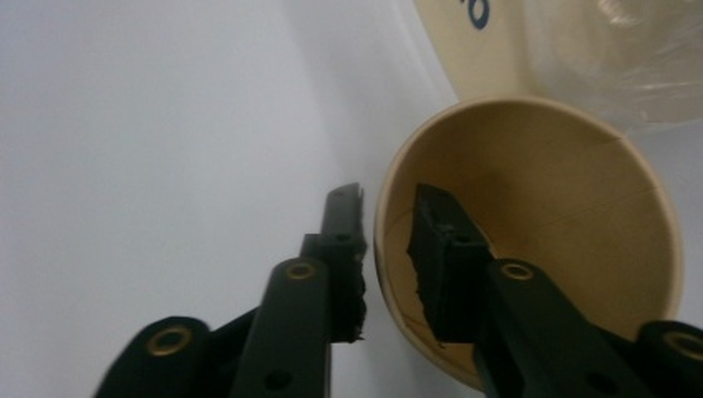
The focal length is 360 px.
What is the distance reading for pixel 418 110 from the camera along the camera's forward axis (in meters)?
0.185

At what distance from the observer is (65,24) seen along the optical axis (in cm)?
19.0

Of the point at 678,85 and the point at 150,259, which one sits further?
the point at 150,259

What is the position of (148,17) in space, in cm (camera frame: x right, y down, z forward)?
(-10.9, -9.8, 19.3)

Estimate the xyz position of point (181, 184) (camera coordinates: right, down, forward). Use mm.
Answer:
(-80, -6, 170)

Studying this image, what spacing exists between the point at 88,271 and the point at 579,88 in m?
0.200

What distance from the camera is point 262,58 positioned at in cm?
18.9

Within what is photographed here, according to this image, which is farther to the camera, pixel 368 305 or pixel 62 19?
pixel 62 19

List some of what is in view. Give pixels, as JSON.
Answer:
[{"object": "paper cup", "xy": [531, 249]}]

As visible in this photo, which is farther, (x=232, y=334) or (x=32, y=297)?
(x=32, y=297)

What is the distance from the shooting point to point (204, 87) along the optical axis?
0.184 meters

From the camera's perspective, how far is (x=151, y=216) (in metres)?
0.165

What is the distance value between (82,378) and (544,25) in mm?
215

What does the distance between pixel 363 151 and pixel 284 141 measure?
0.039 metres

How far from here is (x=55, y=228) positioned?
162mm

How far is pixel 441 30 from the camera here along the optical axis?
179 millimetres

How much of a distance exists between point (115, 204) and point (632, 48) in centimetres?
20.0

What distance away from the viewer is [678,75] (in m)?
0.097
